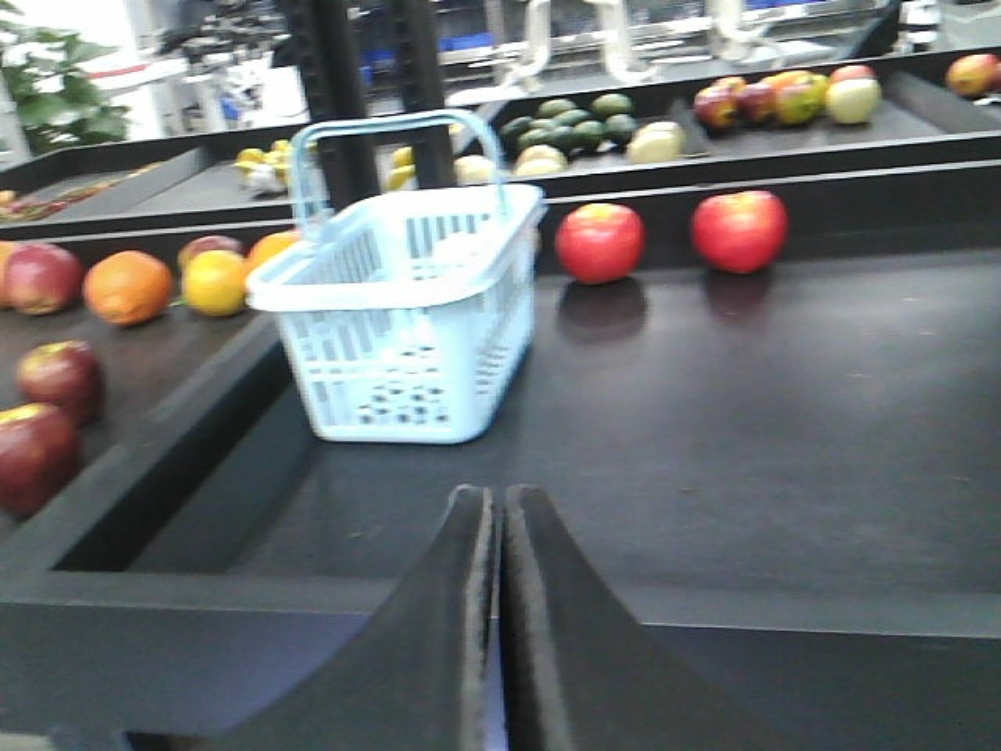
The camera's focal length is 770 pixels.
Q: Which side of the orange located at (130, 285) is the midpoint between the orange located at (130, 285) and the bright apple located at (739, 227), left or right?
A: right
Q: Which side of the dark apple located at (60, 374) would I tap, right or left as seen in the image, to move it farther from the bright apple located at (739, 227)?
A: right
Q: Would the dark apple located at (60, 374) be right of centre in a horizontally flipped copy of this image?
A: yes
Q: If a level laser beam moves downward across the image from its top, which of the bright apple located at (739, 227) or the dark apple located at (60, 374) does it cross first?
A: the bright apple
